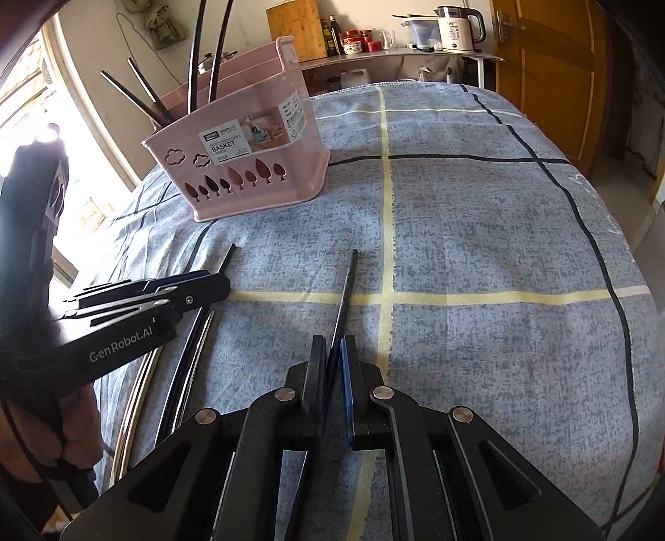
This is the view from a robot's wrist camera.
Question: Give the depth of the black chopstick at (346, 291) relative to the camera.
1. 0.069 m
2. 0.033 m
3. 0.016 m
4. 0.147 m
Answer: 4.

Question: If you stretched a string from the black chopstick at (346, 291) straight to the spot at pixel (265, 278), how long would it be?
1. 0.032 m
2. 0.010 m
3. 0.058 m
4. 0.018 m
Answer: 3.

Question: Camera distance of the checked cloth at (478, 233)?
1. 0.144 m
2. 0.221 m
3. 0.094 m
4. 0.338 m
Answer: 1.

